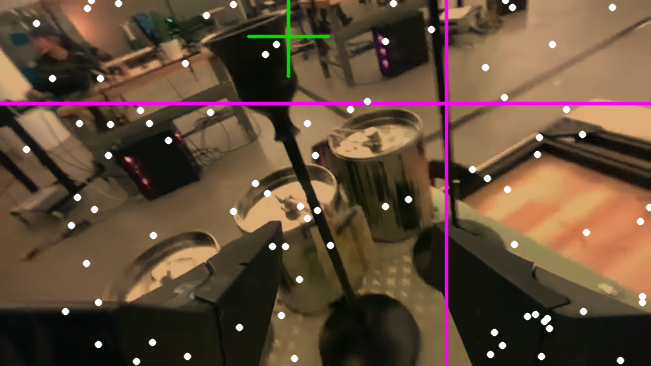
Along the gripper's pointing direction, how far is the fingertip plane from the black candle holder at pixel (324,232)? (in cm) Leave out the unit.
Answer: 5.0
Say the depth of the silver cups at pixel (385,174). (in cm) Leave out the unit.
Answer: 24.7
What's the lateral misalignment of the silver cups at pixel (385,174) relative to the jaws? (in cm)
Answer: 3.2 right
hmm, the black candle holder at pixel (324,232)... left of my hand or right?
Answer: left
